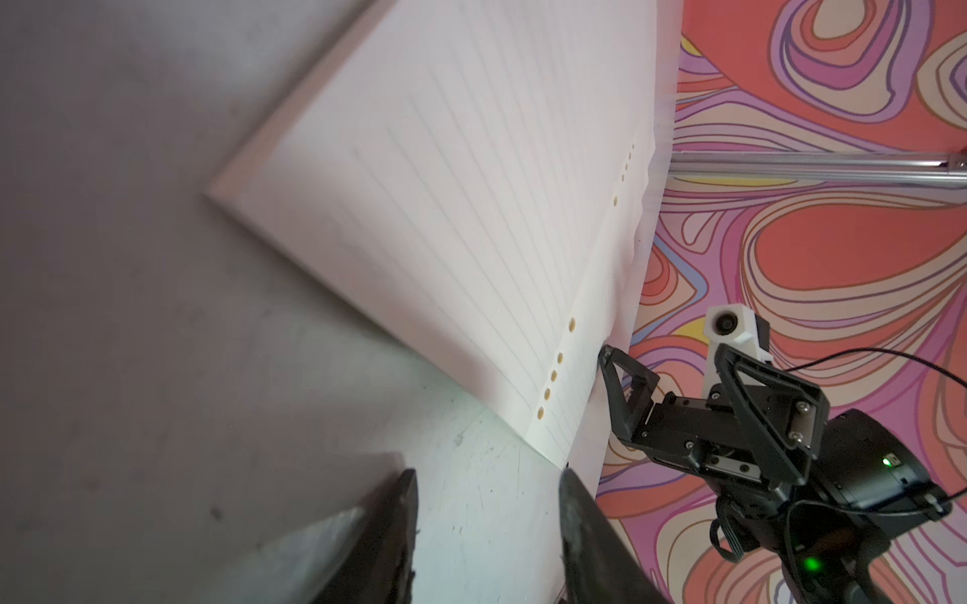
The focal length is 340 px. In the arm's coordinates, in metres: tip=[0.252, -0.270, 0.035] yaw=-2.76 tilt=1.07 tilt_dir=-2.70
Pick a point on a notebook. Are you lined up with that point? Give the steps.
Notebook: at (444, 210)
Spot straight below the gripper: (430, 459)
Offset right in the picture: about 0.007 m
Offset up in the picture: about 0.071 m
Picture right, in the arm's axes = (cos(yaw), sin(yaw)) = (cos(-2.76), sin(-2.76)) = (-0.928, -0.372)
Picture up, in the arm's axes = (-sin(yaw), cos(yaw)) = (0.372, -0.928)
Move = offset right * picture right + offset up * picture up = 0.007 * (-0.928, -0.372) + 0.071 * (0.372, -0.928) = (0.020, -0.068) m
New position = tip + move = (0.252, -0.270) + (0.020, -0.068) = (0.272, -0.338) m
Distance to move = sqrt(0.020^2 + (-0.068)^2) = 0.071 m
Lined up (within 0.02 m)? 0.071 >= 0.02, so no
